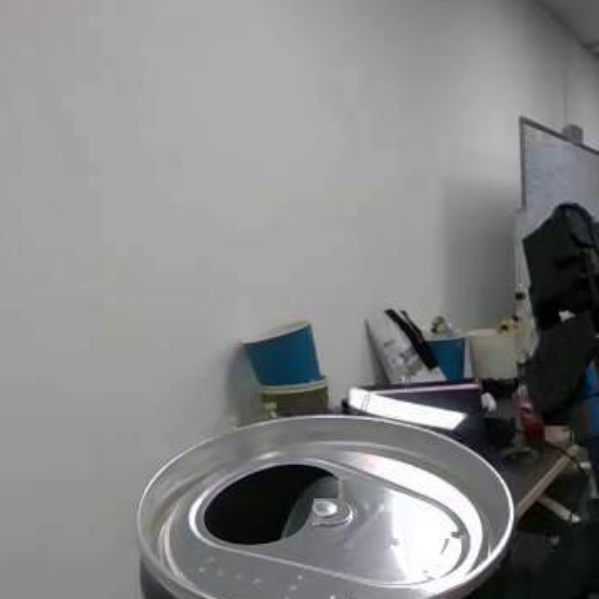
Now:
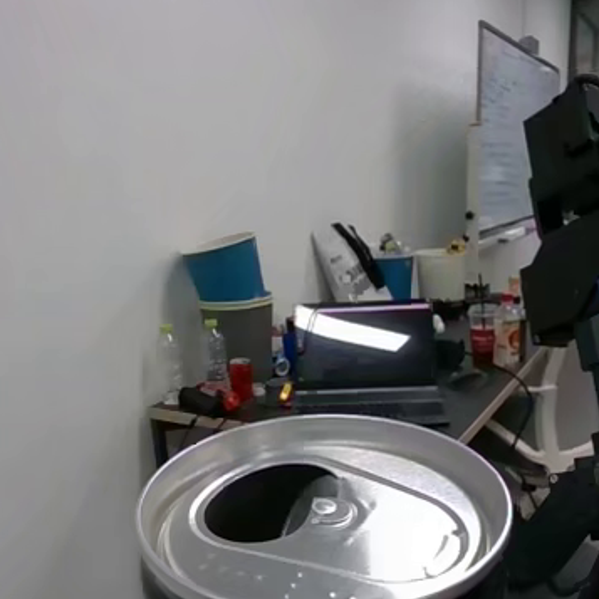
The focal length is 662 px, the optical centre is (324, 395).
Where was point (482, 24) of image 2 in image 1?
[522, 120]
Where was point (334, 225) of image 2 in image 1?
[387, 311]
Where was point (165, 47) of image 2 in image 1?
[228, 162]
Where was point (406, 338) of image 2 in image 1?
[457, 415]
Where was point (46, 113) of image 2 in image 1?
[124, 224]
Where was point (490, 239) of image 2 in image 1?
hidden
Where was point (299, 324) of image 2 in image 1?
[353, 404]
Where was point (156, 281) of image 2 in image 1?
[220, 368]
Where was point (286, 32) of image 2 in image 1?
[337, 140]
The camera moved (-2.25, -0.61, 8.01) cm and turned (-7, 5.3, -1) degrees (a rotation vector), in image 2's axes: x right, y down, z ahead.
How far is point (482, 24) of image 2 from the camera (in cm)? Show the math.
In image 1: (522, 120)
Lens distortion: too large to triangulate
Depth ≈ 278.2 cm
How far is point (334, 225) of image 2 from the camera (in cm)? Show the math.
In image 1: (387, 311)
Lens distortion: small
Without the rotation = (387, 311) rotated by (7, -5.3, 1) degrees = (328, 228)
Shift in x = 328 − 334 = -6 px, too small to triangulate
Depth ≈ 236.6 cm
